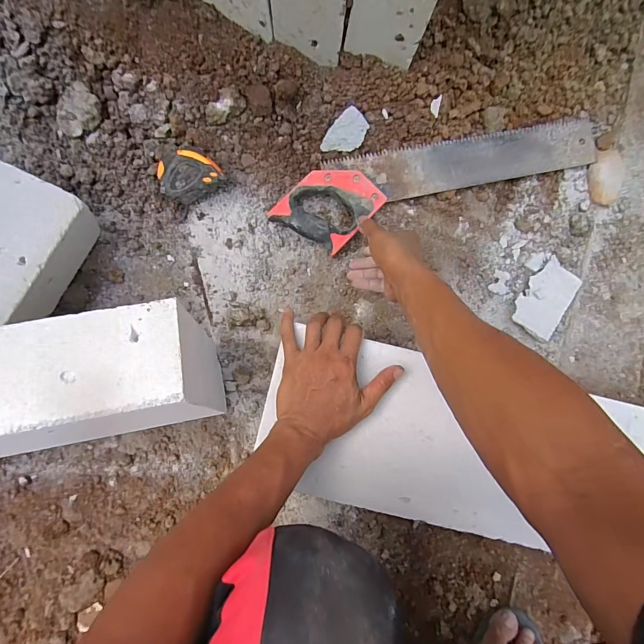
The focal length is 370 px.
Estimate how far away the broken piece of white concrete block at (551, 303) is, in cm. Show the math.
Edges: (565, 269), (525, 330)
Real size ≈ 11.2 cm
Apparent size = √((565 − 525)² + (330 − 269)²) = 73 px
Depth = focal length × real size ÷ apparent size = 370 × 11.2 ÷ 73 = 56.8 cm
